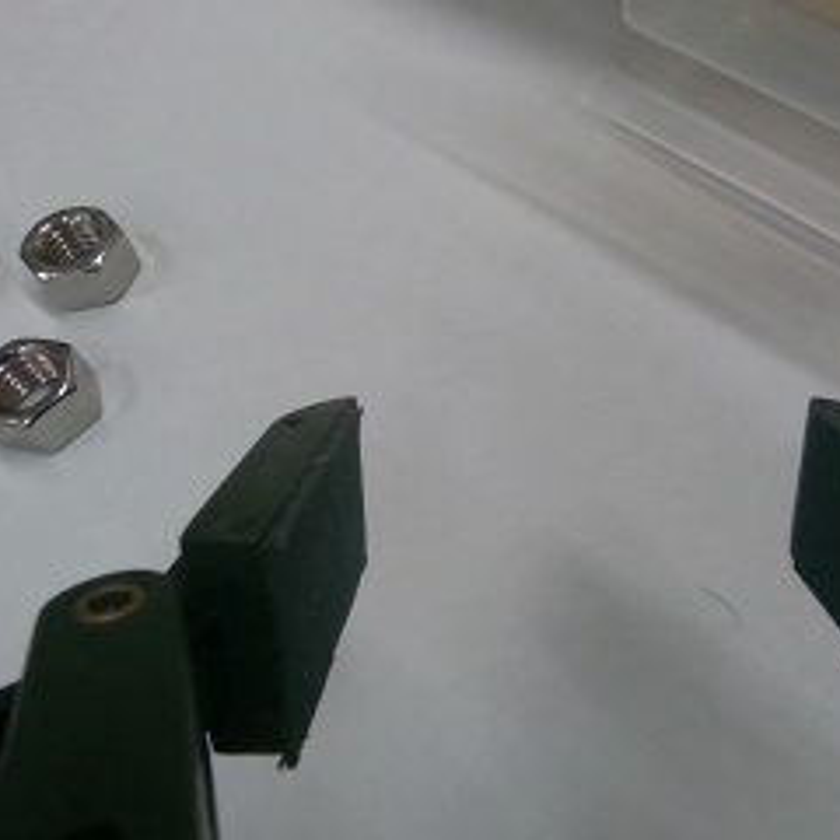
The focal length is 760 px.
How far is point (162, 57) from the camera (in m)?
0.221
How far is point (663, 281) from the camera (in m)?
0.178
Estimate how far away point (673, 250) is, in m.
0.183
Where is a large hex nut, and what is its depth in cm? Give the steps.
Position in the image: (82, 257)
Opposite edges: (57, 211), (103, 302)
Span in pixels = √((103 - 57)² + (302 - 211)²) = 102 px
Real span ≈ 2.4 cm
Distance from the camera = focal length · real span / span in pixels = 760 · 2.4 / 102 = 17.9 cm
